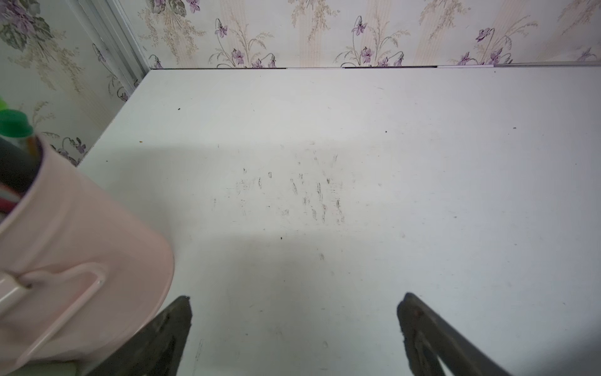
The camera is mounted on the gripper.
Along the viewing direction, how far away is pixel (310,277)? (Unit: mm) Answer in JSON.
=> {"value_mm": 172}
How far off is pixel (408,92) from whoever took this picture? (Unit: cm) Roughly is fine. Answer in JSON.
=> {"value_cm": 32}
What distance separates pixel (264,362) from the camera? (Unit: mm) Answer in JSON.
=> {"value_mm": 142}
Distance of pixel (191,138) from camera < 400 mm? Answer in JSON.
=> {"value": true}
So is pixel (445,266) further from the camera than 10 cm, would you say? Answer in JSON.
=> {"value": true}
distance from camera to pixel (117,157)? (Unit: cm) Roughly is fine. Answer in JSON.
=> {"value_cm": 26}
